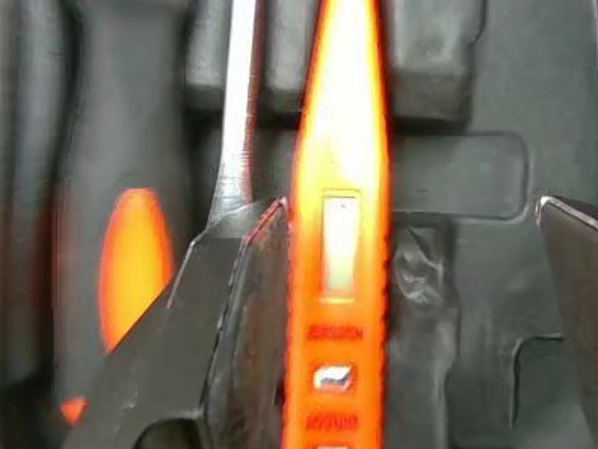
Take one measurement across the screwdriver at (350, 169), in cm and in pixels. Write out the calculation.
True size ≈ 1.8 cm
Endpoints: (295, 167), (388, 171)
Size in the image = √((388 − 295)² + (171 − 167)²) = 93 px
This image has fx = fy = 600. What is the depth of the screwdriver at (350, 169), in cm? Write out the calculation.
Depth = focal length × true size ÷ size in the image = 600 × 1.8 ÷ 93 = 11.6 cm
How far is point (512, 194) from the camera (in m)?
0.13
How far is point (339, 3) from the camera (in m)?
0.12
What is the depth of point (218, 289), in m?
0.07
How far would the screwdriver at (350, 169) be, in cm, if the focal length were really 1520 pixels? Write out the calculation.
Depth = focal length × true size ÷ size in the image = 1520 × 1.8 ÷ 93 = 29.4 cm
